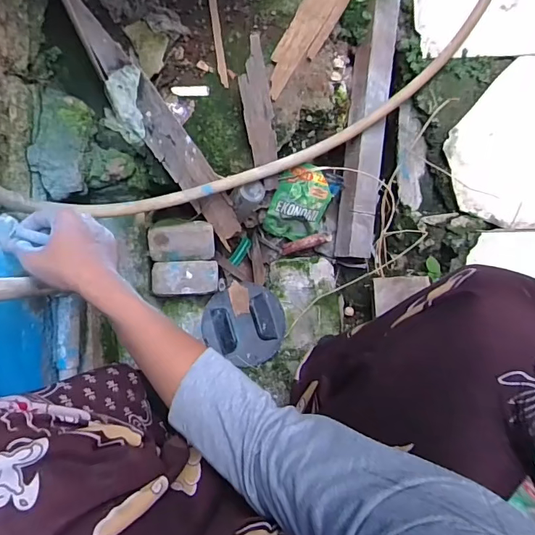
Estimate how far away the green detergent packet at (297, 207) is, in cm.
79.2
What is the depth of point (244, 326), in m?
0.736
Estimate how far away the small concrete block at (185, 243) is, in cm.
73.0
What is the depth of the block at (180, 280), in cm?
73.1
